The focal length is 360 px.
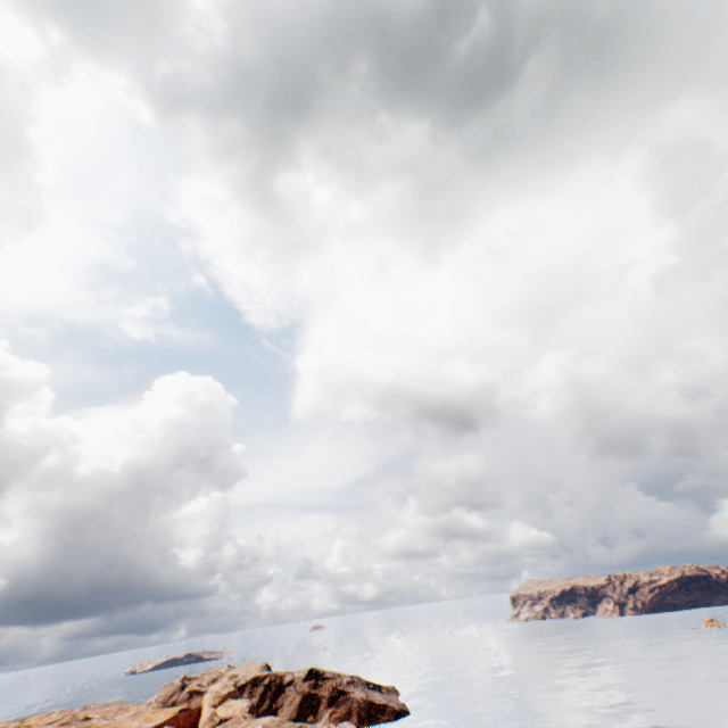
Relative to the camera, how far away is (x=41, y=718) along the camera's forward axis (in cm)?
6234

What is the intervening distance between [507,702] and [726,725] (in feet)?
116

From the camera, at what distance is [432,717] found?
235 ft

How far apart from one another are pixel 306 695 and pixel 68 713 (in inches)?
1660

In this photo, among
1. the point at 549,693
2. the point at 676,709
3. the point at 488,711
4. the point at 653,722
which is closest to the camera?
the point at 653,722

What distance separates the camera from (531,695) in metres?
75.8

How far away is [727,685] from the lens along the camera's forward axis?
6700 cm

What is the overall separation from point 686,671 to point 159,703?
112m

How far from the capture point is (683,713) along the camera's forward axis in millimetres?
58406

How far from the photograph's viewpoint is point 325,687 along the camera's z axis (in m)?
77.4

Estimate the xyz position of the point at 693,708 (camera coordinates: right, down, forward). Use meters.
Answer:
(54.20, 56.63, 59.91)

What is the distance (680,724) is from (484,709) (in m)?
32.5

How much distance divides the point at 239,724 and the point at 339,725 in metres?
17.8

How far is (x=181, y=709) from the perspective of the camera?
210 feet

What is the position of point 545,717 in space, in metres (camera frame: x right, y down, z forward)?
(32.06, 62.40, 64.31)

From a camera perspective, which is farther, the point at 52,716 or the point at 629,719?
the point at 52,716

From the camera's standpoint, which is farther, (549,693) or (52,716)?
(549,693)

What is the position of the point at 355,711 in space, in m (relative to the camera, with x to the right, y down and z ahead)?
(-1.72, 69.99, 73.31)

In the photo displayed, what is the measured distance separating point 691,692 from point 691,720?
1506 cm

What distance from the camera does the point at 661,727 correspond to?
5484 centimetres

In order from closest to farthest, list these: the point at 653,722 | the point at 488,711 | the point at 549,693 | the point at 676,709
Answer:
1. the point at 653,722
2. the point at 676,709
3. the point at 488,711
4. the point at 549,693

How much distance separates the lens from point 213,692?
70.2 meters
